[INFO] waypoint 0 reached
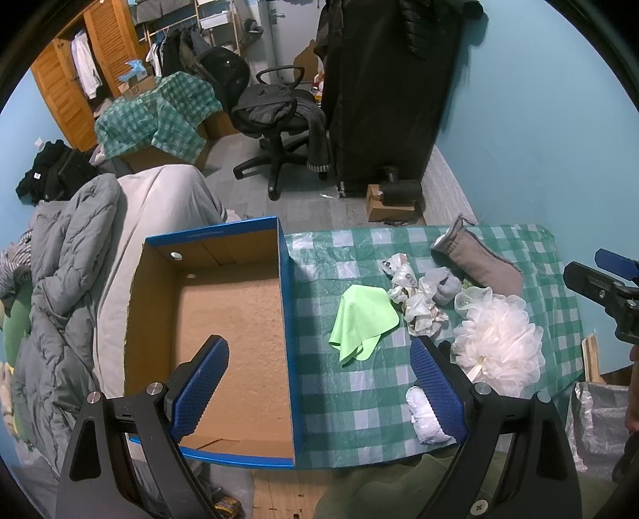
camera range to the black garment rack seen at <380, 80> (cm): 71.2
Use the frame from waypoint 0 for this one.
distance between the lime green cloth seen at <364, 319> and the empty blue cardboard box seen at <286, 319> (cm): 11.9
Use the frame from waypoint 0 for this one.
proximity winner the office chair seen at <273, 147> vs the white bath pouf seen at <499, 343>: white bath pouf
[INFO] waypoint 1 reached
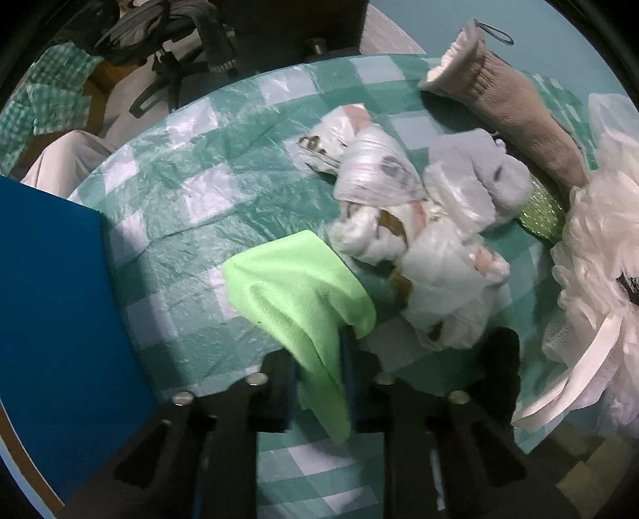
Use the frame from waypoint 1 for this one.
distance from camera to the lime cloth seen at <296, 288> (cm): 9.7
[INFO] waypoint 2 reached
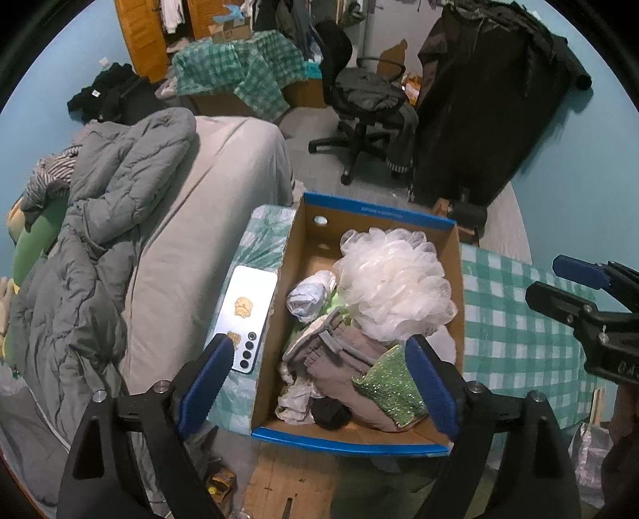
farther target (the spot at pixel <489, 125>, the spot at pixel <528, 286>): spot at pixel <489, 125>
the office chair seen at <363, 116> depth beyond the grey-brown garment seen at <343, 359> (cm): 70.3
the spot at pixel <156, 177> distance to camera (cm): 63.5
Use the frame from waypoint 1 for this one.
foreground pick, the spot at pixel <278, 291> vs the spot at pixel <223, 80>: spot at pixel <278, 291>
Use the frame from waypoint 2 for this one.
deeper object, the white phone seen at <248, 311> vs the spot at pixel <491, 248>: spot at pixel <491, 248>
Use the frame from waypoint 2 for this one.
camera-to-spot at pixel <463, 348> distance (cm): 24.2
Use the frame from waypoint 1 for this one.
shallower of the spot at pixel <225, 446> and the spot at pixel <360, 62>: spot at pixel <225, 446>
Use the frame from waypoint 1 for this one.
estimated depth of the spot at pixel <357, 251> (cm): 10.5
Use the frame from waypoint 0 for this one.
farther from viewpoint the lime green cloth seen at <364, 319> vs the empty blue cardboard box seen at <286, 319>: lime green cloth
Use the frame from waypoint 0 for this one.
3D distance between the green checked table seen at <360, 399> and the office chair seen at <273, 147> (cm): 144.0
